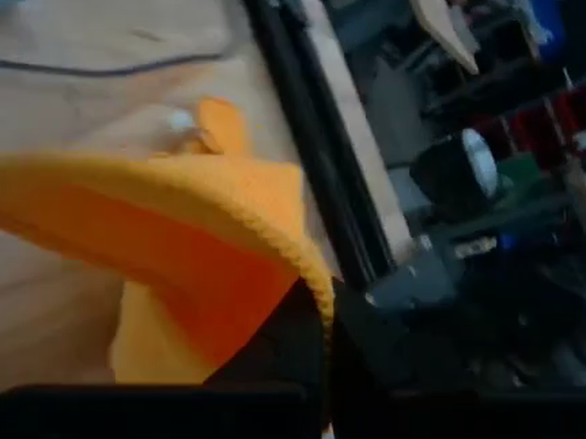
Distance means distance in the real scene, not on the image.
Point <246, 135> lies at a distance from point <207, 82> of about 50 mm.
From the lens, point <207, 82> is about 334 mm away.
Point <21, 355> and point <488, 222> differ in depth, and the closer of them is point <21, 355>.
